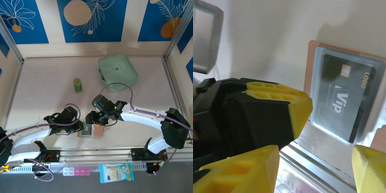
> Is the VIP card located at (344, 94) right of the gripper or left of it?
right
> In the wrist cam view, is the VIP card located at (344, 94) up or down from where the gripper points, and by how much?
0.2 cm up
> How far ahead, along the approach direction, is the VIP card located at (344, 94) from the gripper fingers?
approximately 7.6 cm
